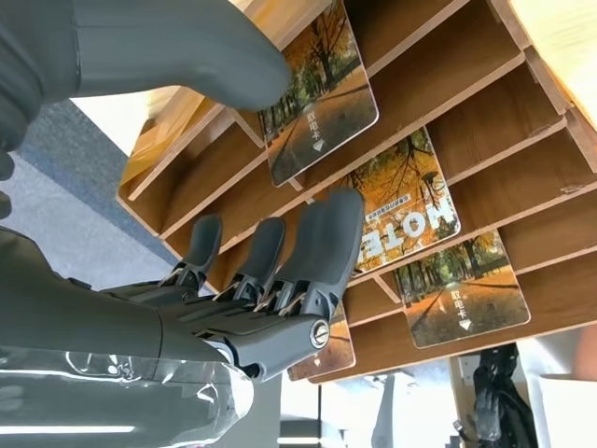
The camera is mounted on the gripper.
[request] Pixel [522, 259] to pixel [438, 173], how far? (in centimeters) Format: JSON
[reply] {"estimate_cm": 4.7}
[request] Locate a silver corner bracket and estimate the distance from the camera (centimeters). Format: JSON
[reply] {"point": null, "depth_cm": null}
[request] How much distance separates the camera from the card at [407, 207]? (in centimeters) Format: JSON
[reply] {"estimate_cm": 14.4}
